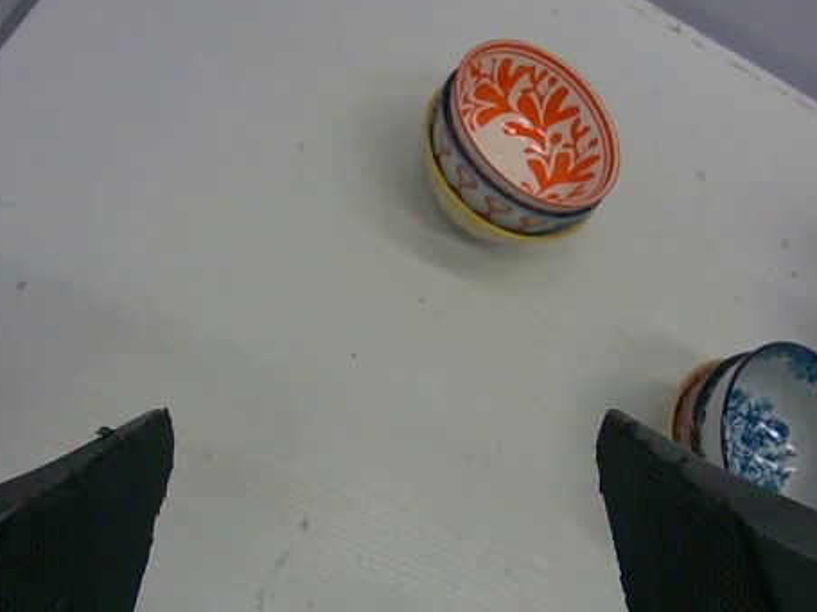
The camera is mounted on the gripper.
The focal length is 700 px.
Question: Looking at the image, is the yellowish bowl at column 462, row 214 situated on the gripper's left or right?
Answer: Right

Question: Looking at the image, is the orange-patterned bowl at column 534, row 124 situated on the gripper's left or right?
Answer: Right

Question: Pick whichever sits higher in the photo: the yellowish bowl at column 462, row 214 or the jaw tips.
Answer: The yellowish bowl at column 462, row 214

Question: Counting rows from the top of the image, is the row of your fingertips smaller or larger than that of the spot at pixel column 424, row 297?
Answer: Larger

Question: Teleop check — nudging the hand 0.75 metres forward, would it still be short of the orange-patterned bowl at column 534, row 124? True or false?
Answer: False

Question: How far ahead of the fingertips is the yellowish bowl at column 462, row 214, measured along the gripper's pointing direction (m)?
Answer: 0.251 metres

